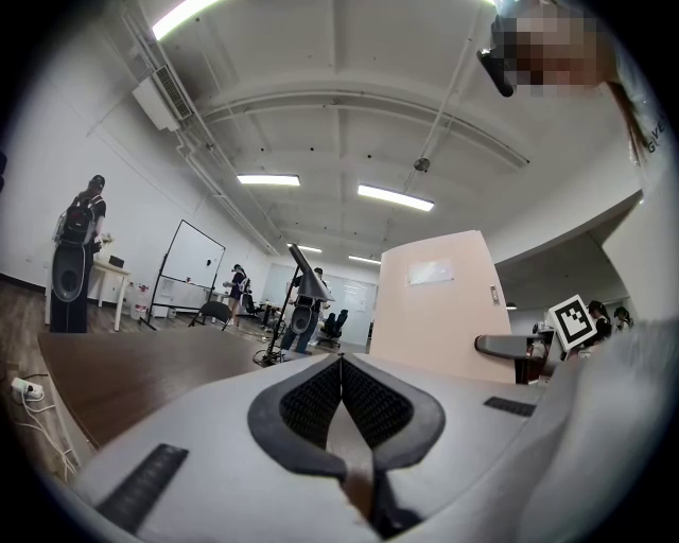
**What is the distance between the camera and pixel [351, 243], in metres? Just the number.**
5.830

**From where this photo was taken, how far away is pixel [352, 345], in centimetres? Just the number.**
534.2

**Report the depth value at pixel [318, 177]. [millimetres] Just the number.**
3266

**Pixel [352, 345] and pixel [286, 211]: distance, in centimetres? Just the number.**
505.1

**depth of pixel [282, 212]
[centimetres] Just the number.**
497.1

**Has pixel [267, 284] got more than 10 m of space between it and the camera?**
no

